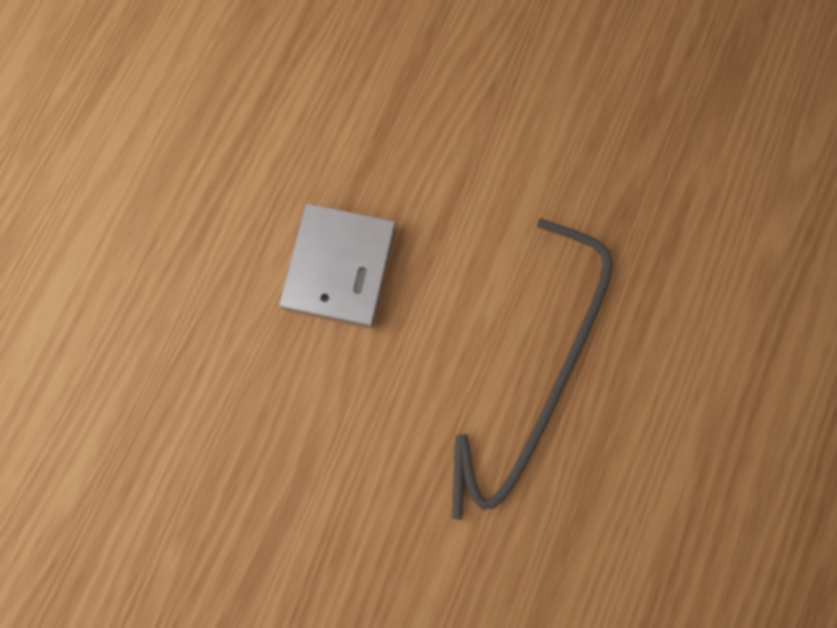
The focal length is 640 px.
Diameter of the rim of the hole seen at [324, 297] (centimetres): 0.5
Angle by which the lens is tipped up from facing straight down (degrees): 11
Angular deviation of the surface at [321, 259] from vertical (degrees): 90
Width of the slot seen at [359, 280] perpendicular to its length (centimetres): 0.5
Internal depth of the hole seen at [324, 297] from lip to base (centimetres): 1.0
